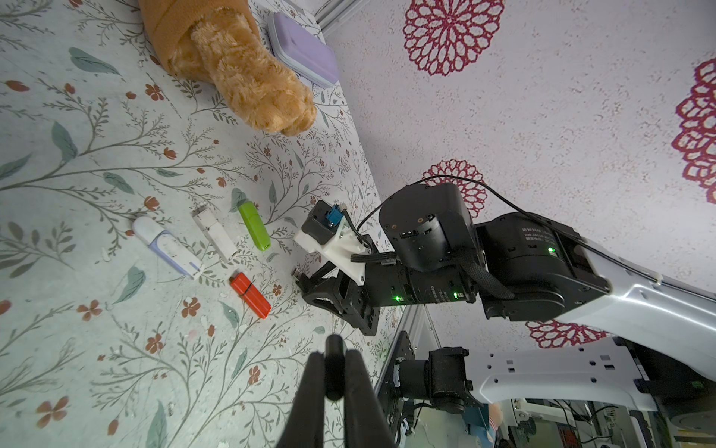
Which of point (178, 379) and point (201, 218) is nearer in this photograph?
point (178, 379)

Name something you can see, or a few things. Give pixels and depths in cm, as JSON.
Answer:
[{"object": "green drive", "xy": [254, 226], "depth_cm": 31.1}, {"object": "red drive", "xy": [250, 295], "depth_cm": 28.1}]

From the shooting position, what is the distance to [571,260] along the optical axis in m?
0.213

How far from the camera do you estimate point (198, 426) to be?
0.217 metres

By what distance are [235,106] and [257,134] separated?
0.409 feet

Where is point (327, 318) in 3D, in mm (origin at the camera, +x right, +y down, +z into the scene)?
(-20, 141, 390)

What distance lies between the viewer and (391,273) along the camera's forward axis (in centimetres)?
28.2

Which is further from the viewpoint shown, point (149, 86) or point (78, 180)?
point (149, 86)

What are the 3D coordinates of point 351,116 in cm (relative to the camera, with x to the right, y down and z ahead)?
(3.3, -29.3, 74.4)

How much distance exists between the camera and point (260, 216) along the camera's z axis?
0.334 meters

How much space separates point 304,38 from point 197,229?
15.91 inches

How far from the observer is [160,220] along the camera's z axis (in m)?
0.234

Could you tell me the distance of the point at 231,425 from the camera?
0.238 metres

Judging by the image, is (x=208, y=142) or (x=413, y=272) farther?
(x=208, y=142)

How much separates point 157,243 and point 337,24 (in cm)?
66.5

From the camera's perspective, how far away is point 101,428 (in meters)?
0.170

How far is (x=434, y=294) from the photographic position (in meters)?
0.259

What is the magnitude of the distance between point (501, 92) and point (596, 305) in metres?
0.541
